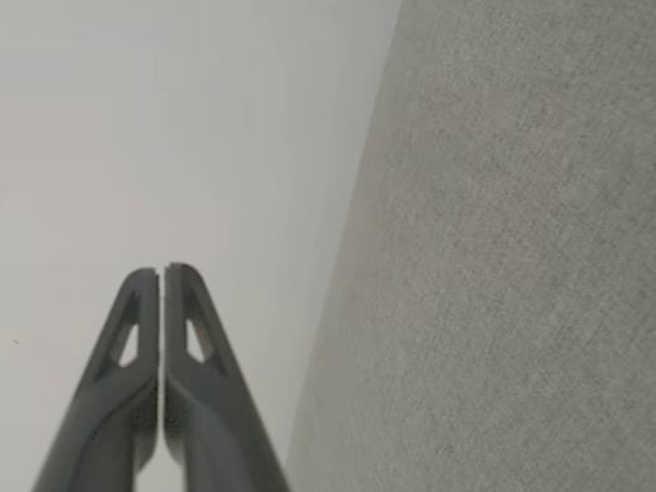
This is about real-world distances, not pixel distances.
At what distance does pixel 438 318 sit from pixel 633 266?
0.119 metres

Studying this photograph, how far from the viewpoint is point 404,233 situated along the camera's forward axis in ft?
1.171

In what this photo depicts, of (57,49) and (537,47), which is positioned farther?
(57,49)

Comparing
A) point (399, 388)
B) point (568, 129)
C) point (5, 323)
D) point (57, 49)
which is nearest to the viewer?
point (568, 129)

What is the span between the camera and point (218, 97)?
23.16 inches

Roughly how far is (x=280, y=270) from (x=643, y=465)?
541mm

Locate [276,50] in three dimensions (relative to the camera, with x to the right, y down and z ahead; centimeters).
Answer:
(-4.6, -18.7, 57.9)

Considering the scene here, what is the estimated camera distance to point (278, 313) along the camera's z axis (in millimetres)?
767

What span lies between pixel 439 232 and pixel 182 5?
1.141 ft

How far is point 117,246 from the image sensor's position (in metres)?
0.645

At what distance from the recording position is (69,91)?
1.756 ft

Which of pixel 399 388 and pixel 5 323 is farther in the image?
pixel 5 323

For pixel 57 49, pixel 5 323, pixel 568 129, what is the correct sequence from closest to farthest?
pixel 568 129 → pixel 57 49 → pixel 5 323

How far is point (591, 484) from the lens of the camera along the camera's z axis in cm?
22.8

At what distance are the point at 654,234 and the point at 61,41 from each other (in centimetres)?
48.4

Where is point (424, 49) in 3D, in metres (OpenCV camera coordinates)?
(0.050, -0.104, 0.339)

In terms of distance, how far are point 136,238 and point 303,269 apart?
0.658ft

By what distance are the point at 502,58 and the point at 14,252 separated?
1.712ft

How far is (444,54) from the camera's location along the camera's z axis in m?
0.319

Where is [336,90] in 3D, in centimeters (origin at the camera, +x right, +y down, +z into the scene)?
(0.9, -15.5, 62.0)

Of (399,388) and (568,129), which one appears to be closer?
(568,129)

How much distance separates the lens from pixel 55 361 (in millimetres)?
706

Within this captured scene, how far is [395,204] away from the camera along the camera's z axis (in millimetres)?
374
